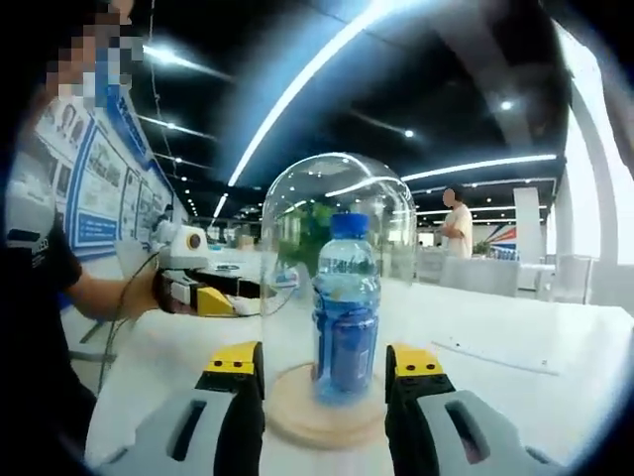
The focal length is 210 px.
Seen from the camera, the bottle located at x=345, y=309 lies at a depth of 0.18 meters.
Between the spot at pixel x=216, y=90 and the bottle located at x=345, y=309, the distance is 3.14 meters.
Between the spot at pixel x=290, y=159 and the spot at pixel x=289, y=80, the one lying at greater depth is the spot at pixel x=290, y=159.
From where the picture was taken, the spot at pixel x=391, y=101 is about 2.20 meters away.
